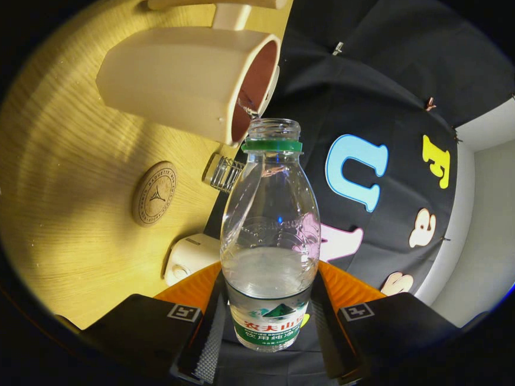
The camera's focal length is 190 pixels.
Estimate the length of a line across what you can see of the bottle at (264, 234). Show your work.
Real size ≈ 5.4 cm
Endpoints: (221, 233), (319, 237)
Size in the image = √((319 − 221)² + (237 − 233)²) = 98 px
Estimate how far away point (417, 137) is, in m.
0.841
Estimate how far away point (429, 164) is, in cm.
83.3
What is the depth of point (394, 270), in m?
0.724
